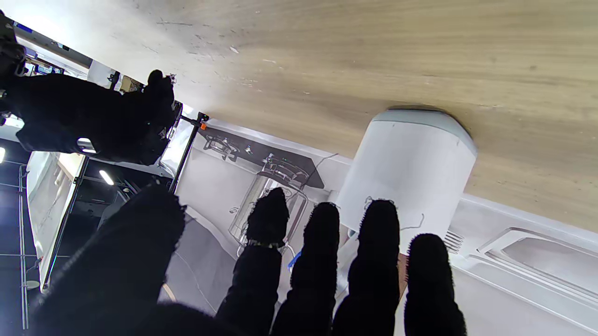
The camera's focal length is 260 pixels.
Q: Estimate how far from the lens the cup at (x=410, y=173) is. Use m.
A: 0.200 m
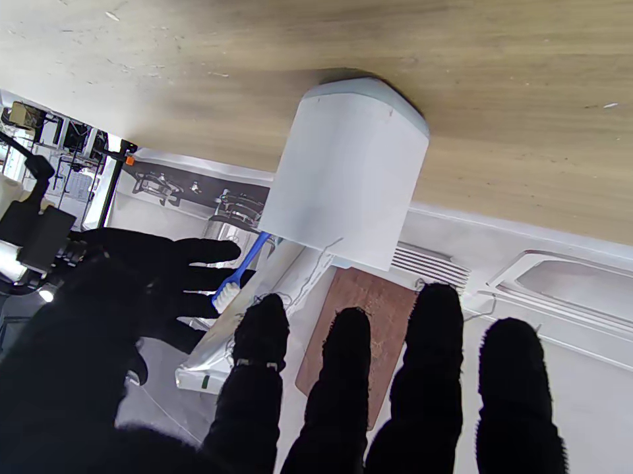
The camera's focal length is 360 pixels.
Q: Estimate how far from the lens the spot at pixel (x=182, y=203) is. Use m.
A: 0.942 m
